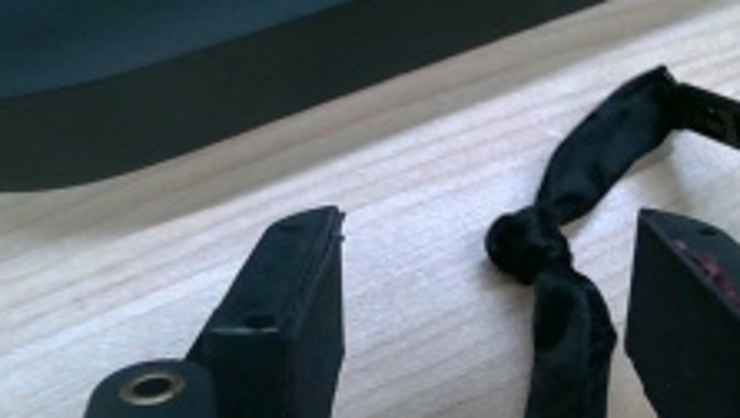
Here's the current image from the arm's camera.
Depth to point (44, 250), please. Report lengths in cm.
Point (44, 250) sits about 14.6 centimetres away.
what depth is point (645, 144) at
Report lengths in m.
Looks like 0.154 metres.
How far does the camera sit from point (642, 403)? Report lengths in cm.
It's about 11.8 centimetres away.
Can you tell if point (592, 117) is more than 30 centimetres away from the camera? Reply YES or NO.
NO.
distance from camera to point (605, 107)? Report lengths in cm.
Somewhere near 15.7 centimetres.
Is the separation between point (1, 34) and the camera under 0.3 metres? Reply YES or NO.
YES.
